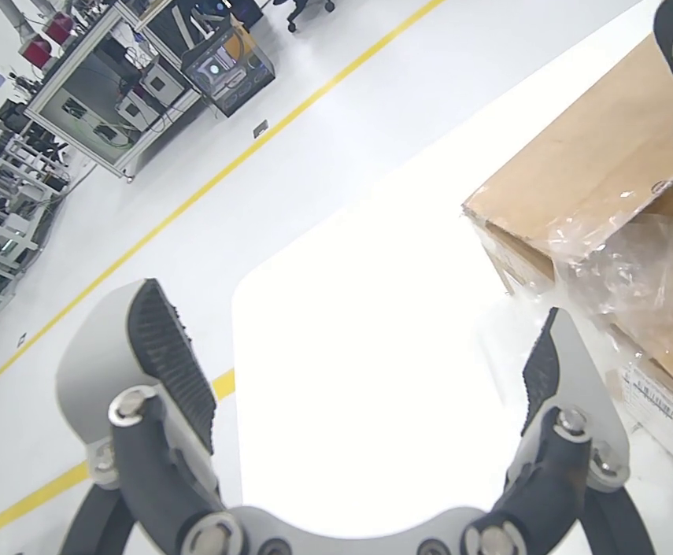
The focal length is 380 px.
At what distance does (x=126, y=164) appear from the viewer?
334.7 centimetres

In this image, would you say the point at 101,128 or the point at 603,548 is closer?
the point at 603,548

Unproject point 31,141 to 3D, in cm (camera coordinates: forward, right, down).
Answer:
(456.8, -367.0, -163.7)

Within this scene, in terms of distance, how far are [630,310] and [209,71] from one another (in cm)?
309.2

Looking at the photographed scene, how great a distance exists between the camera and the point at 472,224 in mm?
275

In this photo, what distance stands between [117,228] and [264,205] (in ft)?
5.90

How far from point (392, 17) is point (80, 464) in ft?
10.01

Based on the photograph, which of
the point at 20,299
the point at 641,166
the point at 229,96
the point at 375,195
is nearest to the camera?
the point at 641,166

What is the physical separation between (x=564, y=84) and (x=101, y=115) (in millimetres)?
3596

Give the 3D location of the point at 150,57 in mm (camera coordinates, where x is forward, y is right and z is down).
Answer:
(3079, -1492, -1762)

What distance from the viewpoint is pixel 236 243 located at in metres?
2.04

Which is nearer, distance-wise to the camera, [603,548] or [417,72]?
[603,548]

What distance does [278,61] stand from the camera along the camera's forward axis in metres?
2.97

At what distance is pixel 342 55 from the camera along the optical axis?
2.42m

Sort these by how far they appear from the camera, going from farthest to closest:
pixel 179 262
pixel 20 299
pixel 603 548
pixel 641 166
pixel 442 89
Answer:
1. pixel 20 299
2. pixel 179 262
3. pixel 442 89
4. pixel 641 166
5. pixel 603 548

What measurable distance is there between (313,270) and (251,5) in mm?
3946

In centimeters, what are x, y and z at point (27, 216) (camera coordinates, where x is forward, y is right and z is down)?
(437.0, -354.6, -70.7)

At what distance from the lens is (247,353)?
22.85 inches

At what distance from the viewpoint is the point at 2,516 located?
6.769 ft

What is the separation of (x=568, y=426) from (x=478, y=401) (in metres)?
0.31

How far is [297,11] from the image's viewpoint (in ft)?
9.81

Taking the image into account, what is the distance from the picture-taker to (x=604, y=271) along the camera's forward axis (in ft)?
0.63

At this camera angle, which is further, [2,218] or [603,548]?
[2,218]
